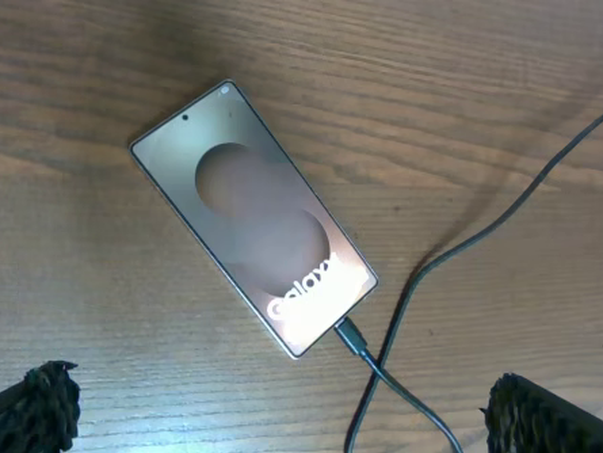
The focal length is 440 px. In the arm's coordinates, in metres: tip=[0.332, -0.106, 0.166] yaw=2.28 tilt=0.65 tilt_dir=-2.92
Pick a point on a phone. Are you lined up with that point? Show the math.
Phone: pixel (212, 156)
Where the gripper would land if lowered straight down: (179, 332)
Offset right in the picture ≈ 0.014 m
Offset up in the picture ≈ 0.104 m
Picture right, in the arm's axes = (cos(yaw), sin(yaw)) = (cos(2.28), sin(2.28)) = (-0.651, 0.759)
Picture up, in the arm's axes = (-sin(yaw), cos(yaw)) = (-0.759, -0.651)
Move = offset right * picture right + offset up * picture up = 0.014 * (-0.651, 0.759) + 0.104 * (-0.759, -0.651) = (-0.088, -0.057) m
New position = tip + move = (0.332, -0.106) + (-0.088, -0.057) = (0.244, -0.163) m
Length of the move = sqrt((-0.088)^2 + (-0.057)^2) = 0.105 m
Lined up (within 0.02 m)? 0.105 >= 0.02, so no
